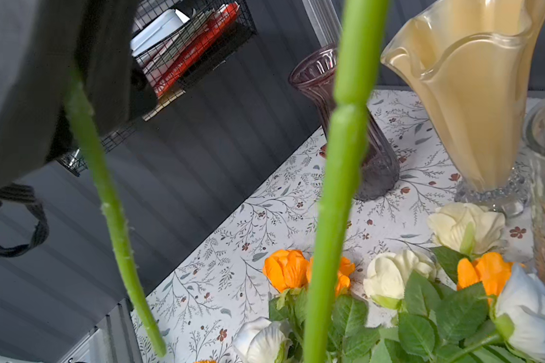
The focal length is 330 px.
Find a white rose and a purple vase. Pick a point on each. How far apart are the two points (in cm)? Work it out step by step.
White rose: at (466, 227), depth ≈ 37.3 cm
Purple vase: at (310, 85), depth ≈ 41.9 cm
Difference across the image ≈ 24.4 cm
Depth difference = 41.9 - 37.3 = 4.6 cm
Straight-line distance = √(difference across the image² + depth difference²) = √(24.4² + 4.6²) = 24.8 cm
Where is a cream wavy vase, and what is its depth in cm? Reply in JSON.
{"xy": [460, 52], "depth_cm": 26.9}
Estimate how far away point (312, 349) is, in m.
0.081
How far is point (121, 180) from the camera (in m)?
0.642
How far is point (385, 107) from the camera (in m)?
0.714
